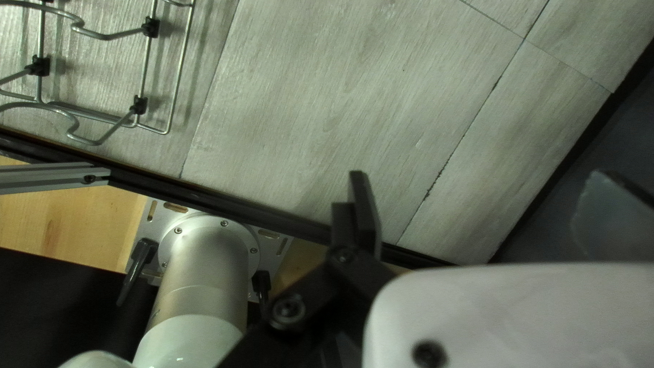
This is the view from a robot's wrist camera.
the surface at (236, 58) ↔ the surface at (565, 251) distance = 507 millimeters
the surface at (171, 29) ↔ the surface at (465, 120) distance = 348 millimeters
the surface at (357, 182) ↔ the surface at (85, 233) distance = 437 millimeters
